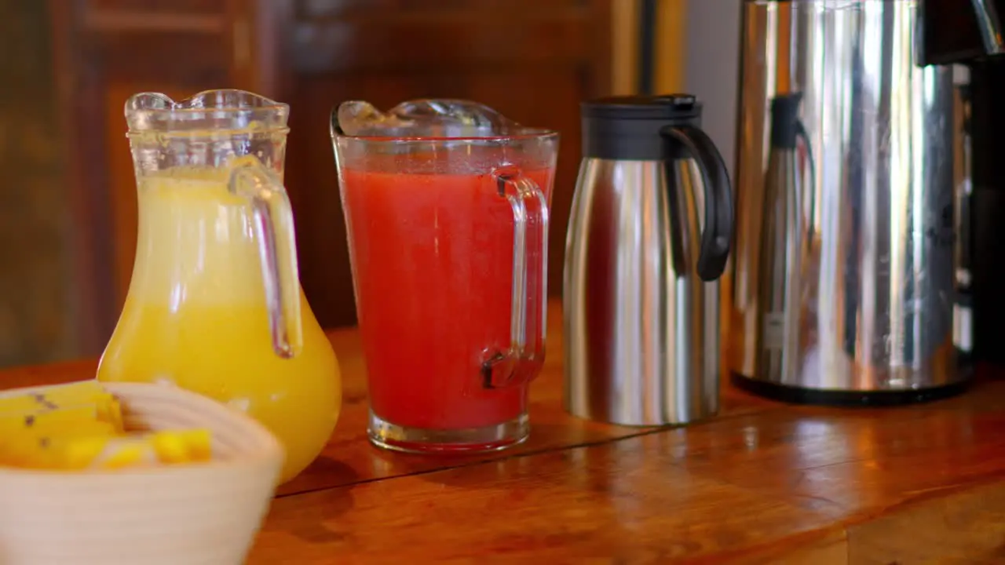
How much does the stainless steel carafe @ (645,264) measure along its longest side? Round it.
It measures roughly 0.24m.
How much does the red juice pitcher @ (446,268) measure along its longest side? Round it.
It measures roughly 0.24m.
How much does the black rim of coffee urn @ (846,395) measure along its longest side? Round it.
It measures roughly 0.17m.
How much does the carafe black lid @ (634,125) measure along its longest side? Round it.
It measures roughly 0.09m.
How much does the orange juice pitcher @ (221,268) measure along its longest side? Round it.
It measures roughly 0.25m.
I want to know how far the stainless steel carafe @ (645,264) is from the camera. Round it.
Somewhere near 1.36m.
